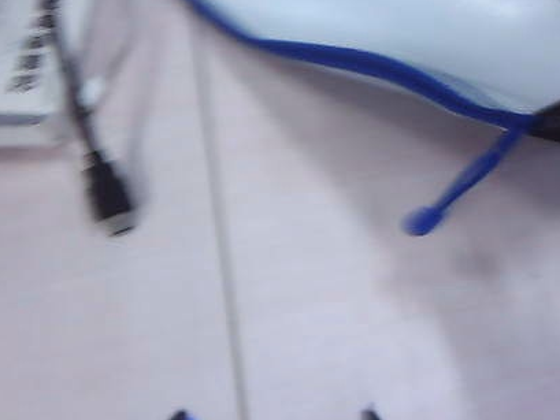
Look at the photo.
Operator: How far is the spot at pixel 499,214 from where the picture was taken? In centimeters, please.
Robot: 34.3 centimeters
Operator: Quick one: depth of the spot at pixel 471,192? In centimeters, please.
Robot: 35.2 centimeters
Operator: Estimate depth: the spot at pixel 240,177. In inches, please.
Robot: 14.2 inches
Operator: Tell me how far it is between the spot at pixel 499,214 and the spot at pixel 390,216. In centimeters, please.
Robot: 6.2 centimeters
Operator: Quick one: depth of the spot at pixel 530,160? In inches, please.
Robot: 14.3 inches
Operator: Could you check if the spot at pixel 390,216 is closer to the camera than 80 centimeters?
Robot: yes
